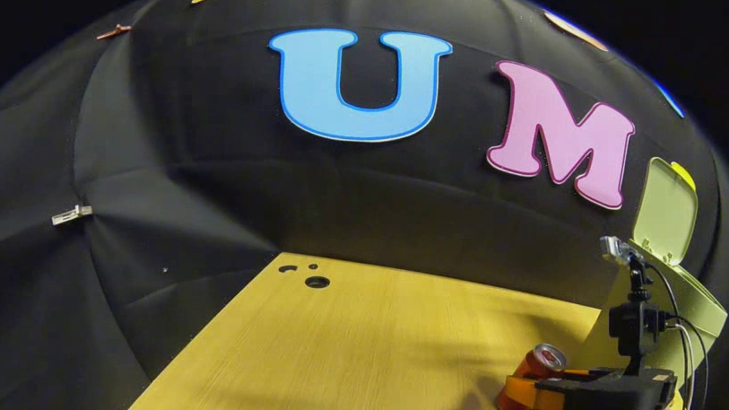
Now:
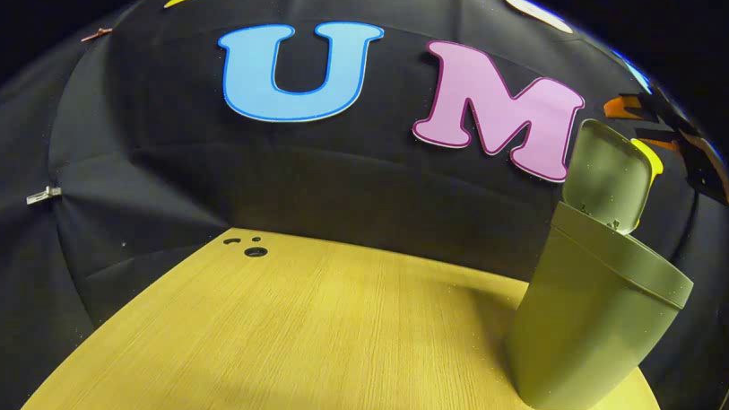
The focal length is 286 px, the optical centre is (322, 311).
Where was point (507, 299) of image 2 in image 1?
[566, 324]
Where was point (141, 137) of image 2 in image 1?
[181, 151]
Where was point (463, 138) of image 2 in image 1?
[534, 166]
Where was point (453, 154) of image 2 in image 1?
[524, 183]
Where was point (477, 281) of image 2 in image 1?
[538, 308]
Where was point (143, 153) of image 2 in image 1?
[184, 169]
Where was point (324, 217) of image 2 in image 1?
[389, 244]
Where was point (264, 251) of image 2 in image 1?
[325, 281]
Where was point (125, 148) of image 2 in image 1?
[162, 162]
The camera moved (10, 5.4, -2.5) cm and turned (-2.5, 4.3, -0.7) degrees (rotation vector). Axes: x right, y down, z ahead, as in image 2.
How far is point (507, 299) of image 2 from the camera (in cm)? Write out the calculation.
Match in image 1: (566, 324)
Lens distortion: too large to triangulate
Estimated depth ≈ 57.9 cm
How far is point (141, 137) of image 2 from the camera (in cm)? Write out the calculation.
Match in image 1: (181, 151)
Lens distortion: too large to triangulate
Estimated depth ≈ 48.5 cm
